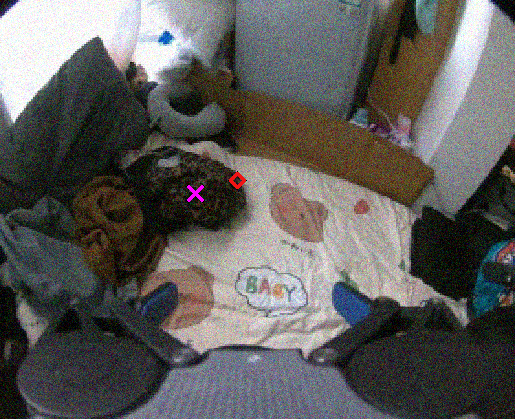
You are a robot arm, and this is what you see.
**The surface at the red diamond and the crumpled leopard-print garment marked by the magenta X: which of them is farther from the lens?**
The surface at the red diamond.

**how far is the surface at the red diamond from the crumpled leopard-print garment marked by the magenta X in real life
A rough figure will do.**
0.18 m.

